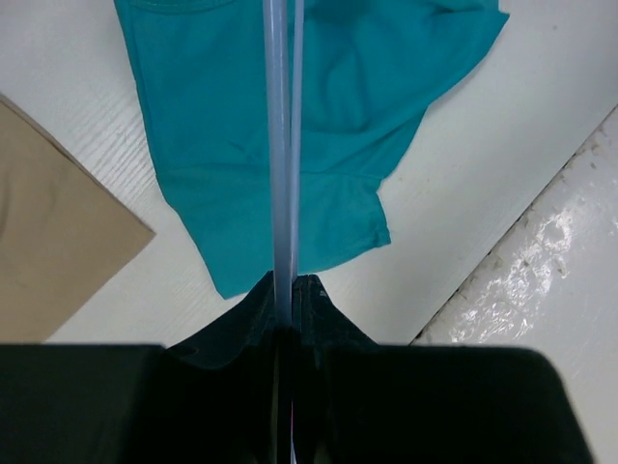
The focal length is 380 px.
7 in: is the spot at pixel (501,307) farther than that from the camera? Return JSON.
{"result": true}

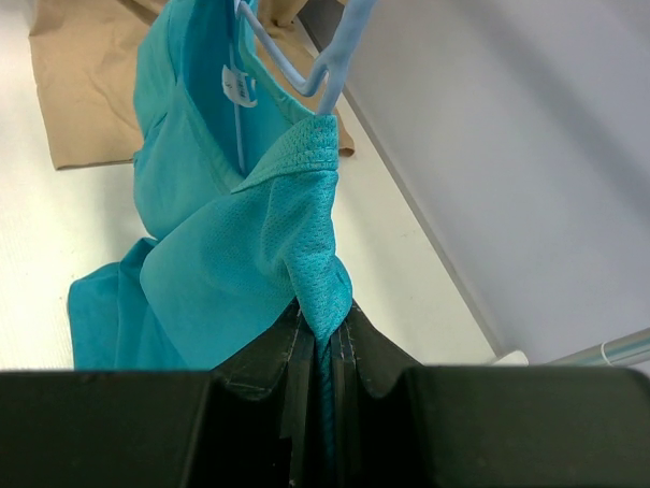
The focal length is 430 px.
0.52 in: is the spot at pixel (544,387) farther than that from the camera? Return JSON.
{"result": true}

